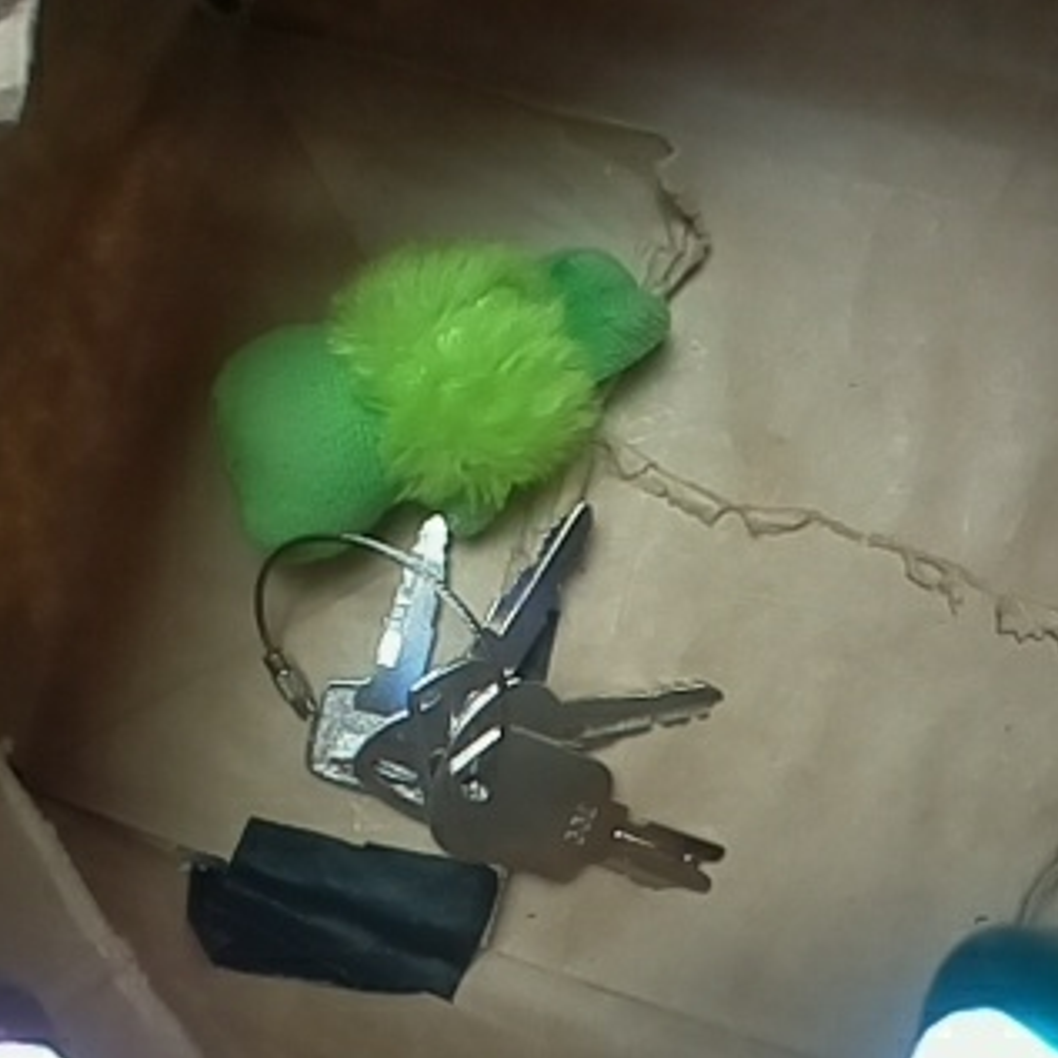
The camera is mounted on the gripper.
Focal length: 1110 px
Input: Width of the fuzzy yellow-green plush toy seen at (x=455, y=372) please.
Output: 45 millimetres.
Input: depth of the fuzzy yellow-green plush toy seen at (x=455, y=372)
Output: 169 millimetres.
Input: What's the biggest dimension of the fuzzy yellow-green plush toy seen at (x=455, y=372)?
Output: 66 millimetres.
